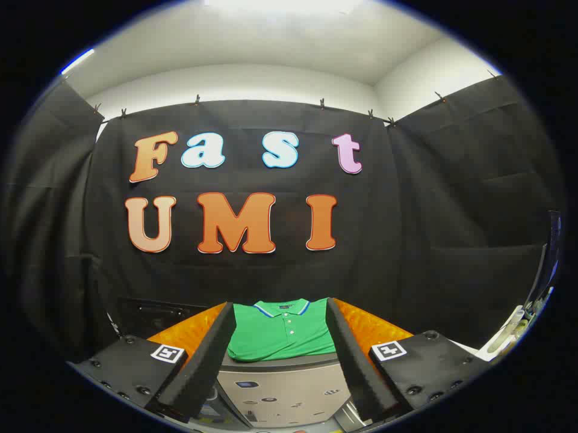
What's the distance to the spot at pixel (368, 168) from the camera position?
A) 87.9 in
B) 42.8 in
B) 42.8 in
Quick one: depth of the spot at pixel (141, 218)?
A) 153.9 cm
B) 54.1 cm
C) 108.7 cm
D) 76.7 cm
D) 76.7 cm
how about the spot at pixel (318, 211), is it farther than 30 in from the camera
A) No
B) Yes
B) Yes
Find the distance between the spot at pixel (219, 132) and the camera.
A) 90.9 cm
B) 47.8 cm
A) 90.9 cm
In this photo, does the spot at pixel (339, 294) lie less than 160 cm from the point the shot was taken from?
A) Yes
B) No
A) Yes
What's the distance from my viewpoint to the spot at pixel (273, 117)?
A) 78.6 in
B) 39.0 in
B) 39.0 in
